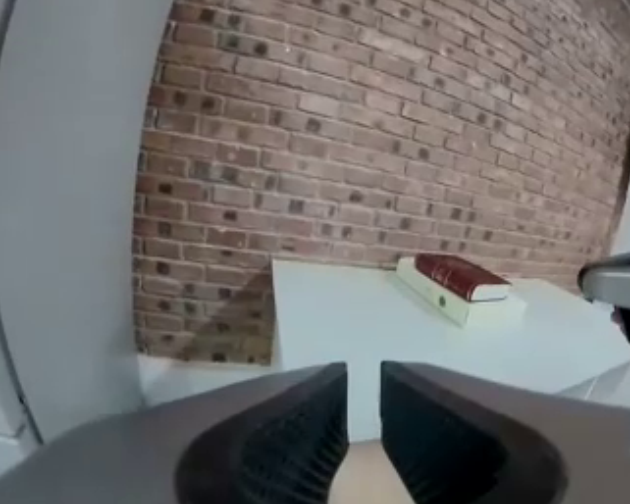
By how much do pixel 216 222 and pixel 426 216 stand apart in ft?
2.188

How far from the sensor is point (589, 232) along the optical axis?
1.166 metres

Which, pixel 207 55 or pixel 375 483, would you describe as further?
pixel 207 55

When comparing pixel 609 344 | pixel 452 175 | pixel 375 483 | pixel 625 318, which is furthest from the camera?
pixel 452 175

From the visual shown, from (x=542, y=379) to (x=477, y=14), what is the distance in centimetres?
113.0

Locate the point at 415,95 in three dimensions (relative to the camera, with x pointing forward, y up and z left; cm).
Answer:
(80.5, 48.9, -30.1)

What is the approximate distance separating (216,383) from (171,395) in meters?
0.169

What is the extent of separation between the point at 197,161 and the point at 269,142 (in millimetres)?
205

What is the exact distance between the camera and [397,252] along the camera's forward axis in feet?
3.198

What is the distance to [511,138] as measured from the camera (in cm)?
90.9

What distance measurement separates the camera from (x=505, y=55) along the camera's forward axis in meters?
0.796

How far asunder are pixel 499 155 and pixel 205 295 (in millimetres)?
1123

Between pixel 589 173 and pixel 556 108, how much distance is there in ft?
1.417

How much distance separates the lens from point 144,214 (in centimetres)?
79.5

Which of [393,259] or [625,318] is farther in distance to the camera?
[393,259]

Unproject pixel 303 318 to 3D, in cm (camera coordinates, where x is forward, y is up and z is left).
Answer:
(61.8, -13.8, 2.6)

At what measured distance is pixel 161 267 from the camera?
2.800ft

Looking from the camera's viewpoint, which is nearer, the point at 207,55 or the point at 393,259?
the point at 207,55

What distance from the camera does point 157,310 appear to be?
0.894 metres

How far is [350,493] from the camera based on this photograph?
496 mm

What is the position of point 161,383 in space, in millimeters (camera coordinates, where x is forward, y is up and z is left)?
(947, -445, 522)

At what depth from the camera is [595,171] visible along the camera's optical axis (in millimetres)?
1050

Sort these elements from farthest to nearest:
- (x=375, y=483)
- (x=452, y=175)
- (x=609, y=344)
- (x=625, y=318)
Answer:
1. (x=452, y=175)
2. (x=609, y=344)
3. (x=375, y=483)
4. (x=625, y=318)
